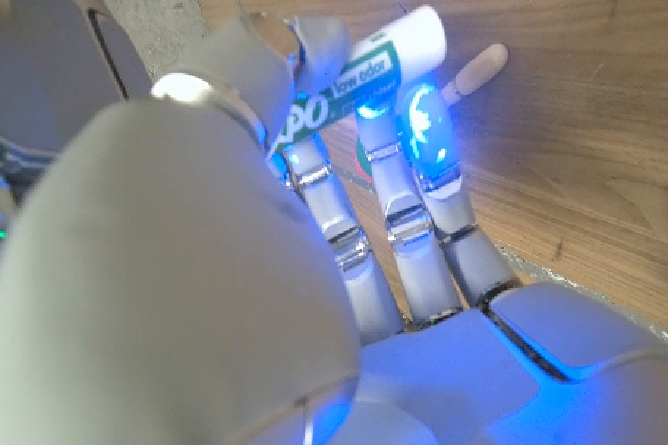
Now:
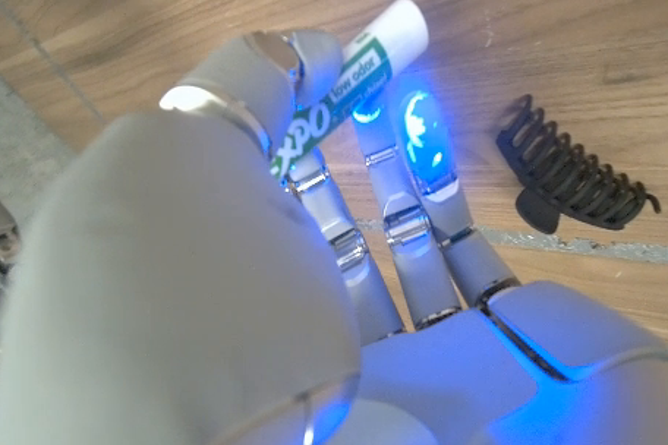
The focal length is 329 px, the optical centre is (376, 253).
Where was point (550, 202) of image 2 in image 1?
out of view
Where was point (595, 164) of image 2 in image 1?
out of view
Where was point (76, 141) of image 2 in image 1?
hidden
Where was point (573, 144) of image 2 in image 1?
out of view
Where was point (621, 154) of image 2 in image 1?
out of view
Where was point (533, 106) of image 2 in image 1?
out of view
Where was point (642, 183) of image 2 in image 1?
out of view
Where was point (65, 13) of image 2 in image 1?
out of view
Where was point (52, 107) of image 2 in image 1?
[218, 19]
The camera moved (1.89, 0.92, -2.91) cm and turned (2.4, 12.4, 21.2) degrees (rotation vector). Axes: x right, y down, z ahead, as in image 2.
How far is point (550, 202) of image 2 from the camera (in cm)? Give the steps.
Same point in image 1: out of view, so can't triangulate
Depth: about 24.2 cm
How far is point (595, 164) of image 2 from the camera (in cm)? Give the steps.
Same point in image 1: out of view, so can't triangulate
Depth: about 22.7 cm
